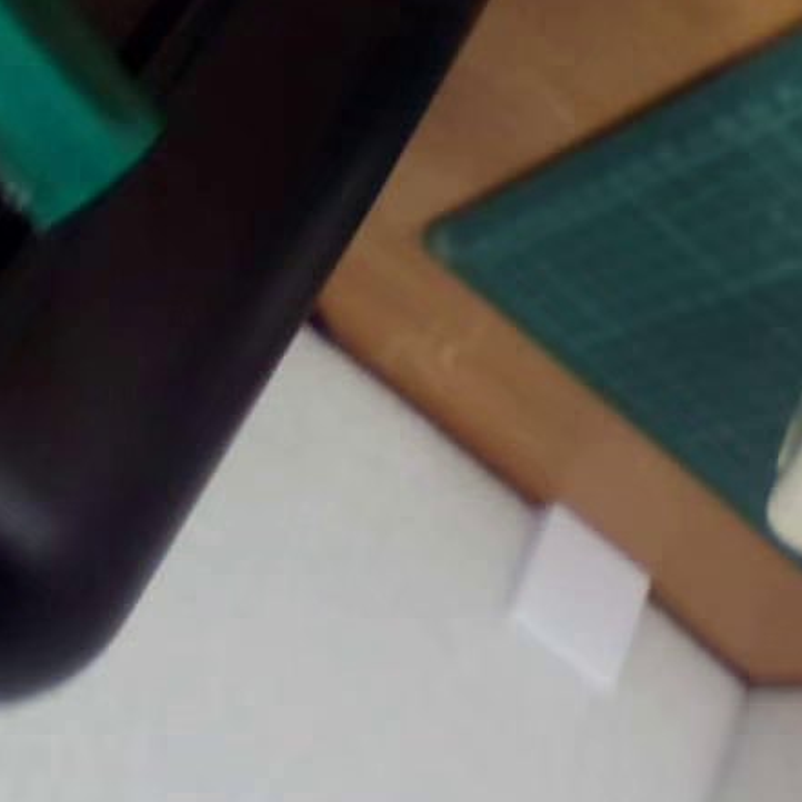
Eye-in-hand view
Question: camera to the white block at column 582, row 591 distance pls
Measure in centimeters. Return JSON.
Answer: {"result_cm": 78.3}

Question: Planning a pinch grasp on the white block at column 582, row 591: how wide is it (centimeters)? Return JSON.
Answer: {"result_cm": 8.2}

